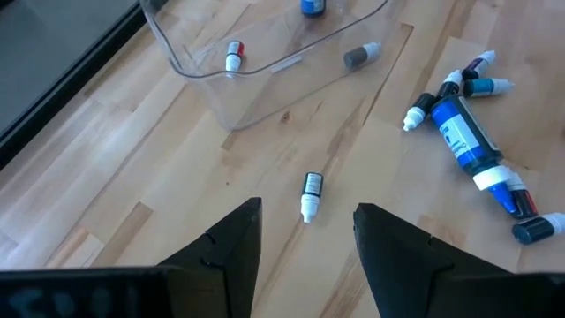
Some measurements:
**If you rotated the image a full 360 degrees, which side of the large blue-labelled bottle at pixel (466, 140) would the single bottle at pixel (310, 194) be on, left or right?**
left

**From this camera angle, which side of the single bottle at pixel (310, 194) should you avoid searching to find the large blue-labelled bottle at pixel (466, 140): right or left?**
left

